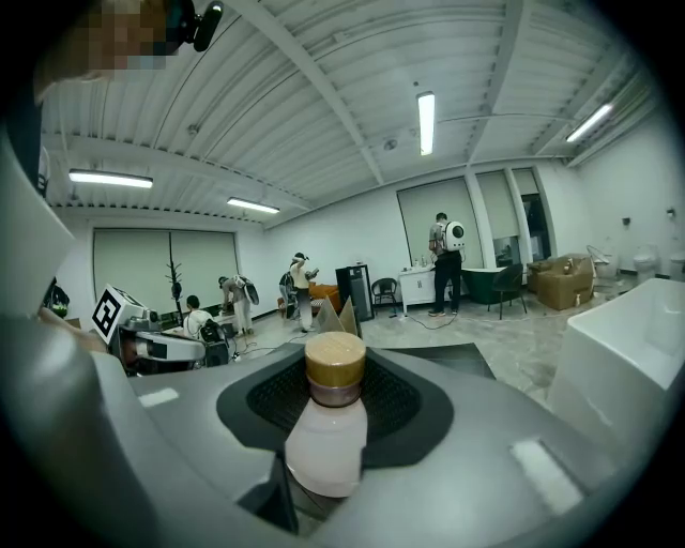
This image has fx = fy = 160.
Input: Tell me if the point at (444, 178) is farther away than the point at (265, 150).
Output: Yep
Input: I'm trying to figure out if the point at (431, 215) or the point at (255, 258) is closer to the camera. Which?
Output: point at (431, 215)
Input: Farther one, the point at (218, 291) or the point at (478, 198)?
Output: point at (218, 291)
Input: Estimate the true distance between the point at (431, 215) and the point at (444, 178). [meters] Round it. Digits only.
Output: 0.9
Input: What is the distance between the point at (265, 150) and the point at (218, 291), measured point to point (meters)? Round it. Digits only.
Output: 3.5
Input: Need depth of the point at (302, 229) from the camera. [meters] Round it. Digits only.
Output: 4.3
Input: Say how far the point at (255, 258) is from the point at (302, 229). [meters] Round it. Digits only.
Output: 1.7
